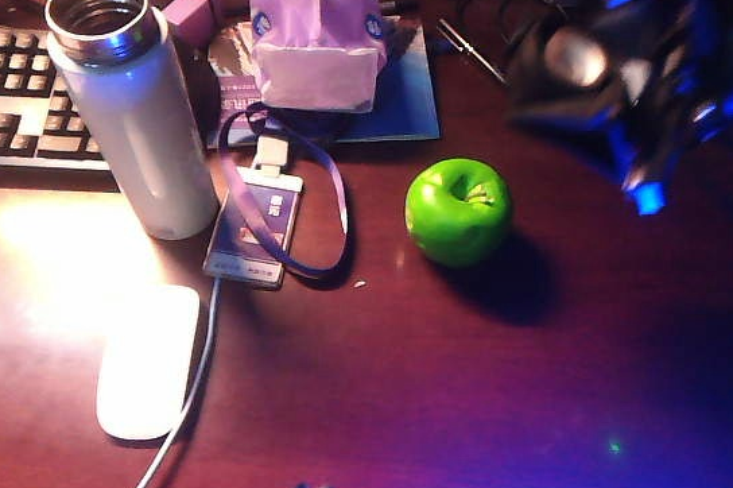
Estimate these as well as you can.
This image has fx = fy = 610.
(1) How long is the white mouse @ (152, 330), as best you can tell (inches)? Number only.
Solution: 4.3
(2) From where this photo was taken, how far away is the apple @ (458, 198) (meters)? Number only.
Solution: 0.447
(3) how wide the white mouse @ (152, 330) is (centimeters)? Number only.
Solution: 6.0
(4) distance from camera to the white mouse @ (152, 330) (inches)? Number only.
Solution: 17.3
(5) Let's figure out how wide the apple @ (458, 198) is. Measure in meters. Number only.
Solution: 0.079
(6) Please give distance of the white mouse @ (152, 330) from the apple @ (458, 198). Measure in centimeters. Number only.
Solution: 24.0
